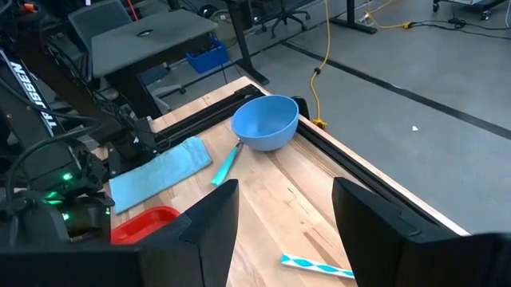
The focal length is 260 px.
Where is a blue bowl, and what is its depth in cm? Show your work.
Location: (265, 119)
Edges: (231, 123), (297, 123)
Span in the image = 297 - 231 = 66 px
Physical span ≈ 14.7 cm
Depth = focal length · physical span / span in the image = 260 · 14.7 / 66 = 57.9 cm
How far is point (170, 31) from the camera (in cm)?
102.4
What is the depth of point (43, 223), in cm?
25.4
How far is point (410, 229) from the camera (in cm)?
6.2
